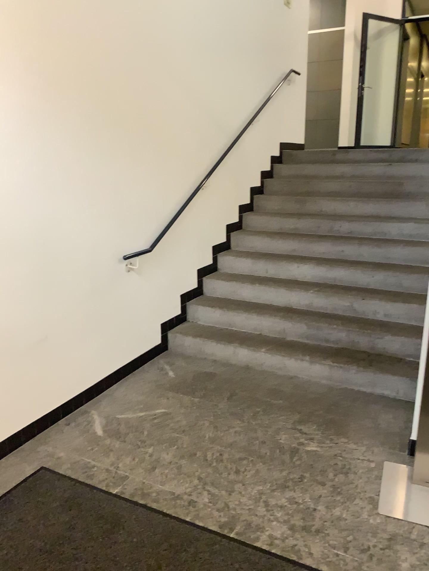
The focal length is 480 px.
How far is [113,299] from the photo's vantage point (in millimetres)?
3219

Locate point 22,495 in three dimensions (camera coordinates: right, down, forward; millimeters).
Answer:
(-885, 1001, 2205)

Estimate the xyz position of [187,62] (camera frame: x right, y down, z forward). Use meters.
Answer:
(-0.20, -1.70, 3.73)

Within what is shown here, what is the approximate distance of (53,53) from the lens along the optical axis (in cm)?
252

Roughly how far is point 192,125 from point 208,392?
214cm

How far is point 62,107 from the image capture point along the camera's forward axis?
8.58 ft

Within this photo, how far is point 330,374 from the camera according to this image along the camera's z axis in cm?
329

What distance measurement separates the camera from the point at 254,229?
4.72 meters

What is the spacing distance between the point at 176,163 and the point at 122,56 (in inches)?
36.2

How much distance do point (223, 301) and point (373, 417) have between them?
5.37 ft

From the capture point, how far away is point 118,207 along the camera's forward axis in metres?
3.14

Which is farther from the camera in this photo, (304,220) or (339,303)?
(304,220)

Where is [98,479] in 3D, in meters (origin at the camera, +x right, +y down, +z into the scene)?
(-0.56, 0.97, 2.31)

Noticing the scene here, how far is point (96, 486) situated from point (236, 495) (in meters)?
0.67

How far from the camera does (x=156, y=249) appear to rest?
360 cm

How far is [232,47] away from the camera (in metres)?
4.47

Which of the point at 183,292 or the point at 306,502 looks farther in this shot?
the point at 183,292

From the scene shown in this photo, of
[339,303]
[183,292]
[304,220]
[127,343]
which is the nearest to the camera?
[127,343]

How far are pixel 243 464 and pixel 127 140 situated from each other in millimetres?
2118

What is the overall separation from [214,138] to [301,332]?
6.32 feet

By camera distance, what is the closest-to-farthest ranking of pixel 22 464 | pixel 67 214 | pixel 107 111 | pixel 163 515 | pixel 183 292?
pixel 163 515 < pixel 22 464 < pixel 67 214 < pixel 107 111 < pixel 183 292

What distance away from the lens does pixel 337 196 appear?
196 inches
